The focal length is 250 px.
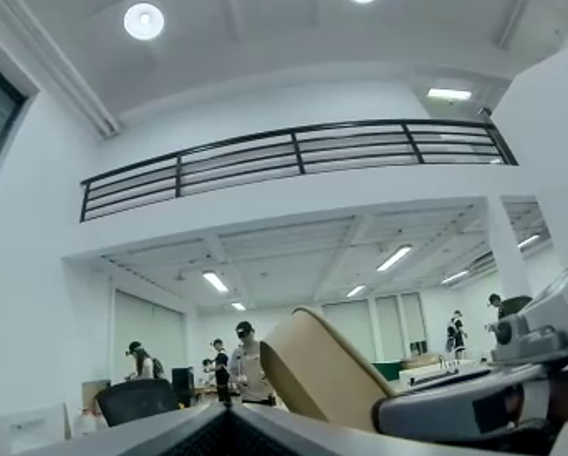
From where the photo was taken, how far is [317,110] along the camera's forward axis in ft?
10.984

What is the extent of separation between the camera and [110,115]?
10.386 feet

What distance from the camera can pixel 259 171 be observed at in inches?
112.72

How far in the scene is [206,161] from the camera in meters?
2.919

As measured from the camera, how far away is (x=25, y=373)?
1280 millimetres

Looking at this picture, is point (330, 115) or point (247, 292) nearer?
point (330, 115)

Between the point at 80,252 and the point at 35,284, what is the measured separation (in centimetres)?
62.7

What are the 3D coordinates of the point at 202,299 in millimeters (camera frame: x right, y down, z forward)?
(-1765, 1543, 5178)

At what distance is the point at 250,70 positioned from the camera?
3.466m

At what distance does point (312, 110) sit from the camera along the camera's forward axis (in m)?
3.351

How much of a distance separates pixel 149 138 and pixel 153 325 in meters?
3.244

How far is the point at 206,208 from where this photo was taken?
97.49 inches

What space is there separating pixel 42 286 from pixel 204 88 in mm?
3333

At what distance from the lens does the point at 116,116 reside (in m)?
3.371

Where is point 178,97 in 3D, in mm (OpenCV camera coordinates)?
(-1438, -1994, 3437)

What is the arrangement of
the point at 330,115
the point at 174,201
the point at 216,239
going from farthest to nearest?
the point at 330,115 > the point at 216,239 > the point at 174,201

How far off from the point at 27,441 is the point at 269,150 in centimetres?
391.7

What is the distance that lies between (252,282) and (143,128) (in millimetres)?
3189

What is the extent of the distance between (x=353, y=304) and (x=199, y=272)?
367.1 centimetres

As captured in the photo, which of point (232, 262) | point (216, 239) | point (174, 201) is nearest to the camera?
point (174, 201)

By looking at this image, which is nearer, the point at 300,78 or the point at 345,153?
the point at 345,153

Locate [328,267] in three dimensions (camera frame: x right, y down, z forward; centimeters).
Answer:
(77.4, 65.9, 435.5)

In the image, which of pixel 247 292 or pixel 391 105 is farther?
pixel 247 292
